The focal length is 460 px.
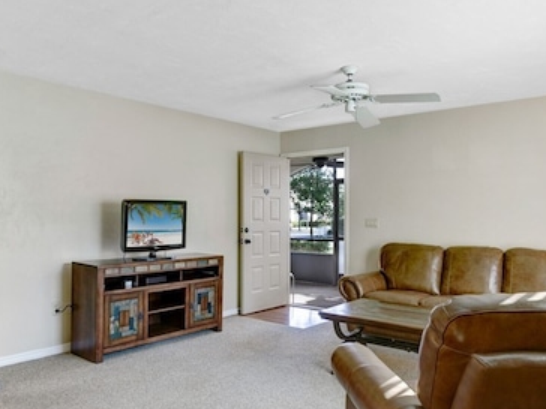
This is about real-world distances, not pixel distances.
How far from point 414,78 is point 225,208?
2.68 metres

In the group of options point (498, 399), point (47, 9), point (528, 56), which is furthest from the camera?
point (528, 56)

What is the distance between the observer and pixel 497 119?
5.02m

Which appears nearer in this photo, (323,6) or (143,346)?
(323,6)

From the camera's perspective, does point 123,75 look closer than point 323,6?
No

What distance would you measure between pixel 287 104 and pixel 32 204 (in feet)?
8.91

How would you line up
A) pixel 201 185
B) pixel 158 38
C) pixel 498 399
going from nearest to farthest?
1. pixel 498 399
2. pixel 158 38
3. pixel 201 185

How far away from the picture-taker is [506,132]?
4.97 metres

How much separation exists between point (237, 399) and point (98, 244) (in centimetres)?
210

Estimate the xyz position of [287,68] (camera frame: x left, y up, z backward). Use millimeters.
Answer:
(-95, 1073, -3671)

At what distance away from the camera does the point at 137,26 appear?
2.80 meters

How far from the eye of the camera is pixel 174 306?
4.43 meters

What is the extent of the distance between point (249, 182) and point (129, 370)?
296 centimetres

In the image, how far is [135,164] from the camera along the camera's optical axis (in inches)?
182

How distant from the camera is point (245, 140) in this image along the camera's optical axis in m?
6.01

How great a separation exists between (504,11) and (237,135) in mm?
3621

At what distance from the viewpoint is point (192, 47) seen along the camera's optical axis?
318 centimetres

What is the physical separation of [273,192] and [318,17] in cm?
363

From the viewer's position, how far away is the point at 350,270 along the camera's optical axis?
19.2ft

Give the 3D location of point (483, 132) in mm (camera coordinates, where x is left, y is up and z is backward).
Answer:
(-2190, 753, -5088)

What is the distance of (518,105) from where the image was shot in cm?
491

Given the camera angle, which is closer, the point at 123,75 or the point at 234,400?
the point at 234,400

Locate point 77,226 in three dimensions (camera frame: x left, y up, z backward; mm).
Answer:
(1828, -209, -4098)
